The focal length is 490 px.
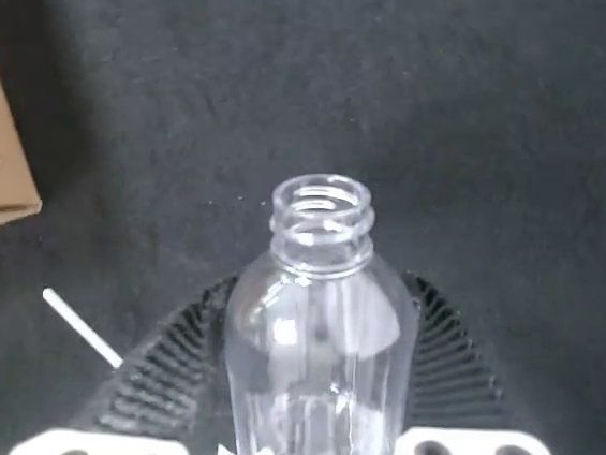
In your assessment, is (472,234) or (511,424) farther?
(472,234)

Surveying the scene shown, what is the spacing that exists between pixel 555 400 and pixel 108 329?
0.557ft

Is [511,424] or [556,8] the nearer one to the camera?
[511,424]

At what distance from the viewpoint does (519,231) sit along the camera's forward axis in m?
0.175

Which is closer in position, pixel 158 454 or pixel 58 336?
pixel 158 454

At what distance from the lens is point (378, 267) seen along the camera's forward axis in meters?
0.111

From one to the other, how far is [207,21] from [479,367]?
0.153m

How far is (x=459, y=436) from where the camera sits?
0.077 meters

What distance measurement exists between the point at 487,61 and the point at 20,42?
175 mm

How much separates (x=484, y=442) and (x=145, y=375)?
0.202 feet

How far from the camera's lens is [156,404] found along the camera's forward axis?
0.090m

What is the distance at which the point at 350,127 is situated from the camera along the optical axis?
0.587ft

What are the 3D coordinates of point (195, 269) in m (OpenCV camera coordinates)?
(-0.041, 0.016, 0.187)

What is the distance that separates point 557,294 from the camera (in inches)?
6.88

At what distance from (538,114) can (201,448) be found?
0.509 ft

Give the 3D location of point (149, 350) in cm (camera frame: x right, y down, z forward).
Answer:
(-3.1, 2.5, 9.9)

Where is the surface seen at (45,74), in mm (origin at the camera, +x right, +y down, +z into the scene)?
(-99, -59, 189)

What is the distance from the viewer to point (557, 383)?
0.578 feet

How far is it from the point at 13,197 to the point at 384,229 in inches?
5.29

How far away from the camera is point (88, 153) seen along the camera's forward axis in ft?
0.619

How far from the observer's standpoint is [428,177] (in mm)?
177
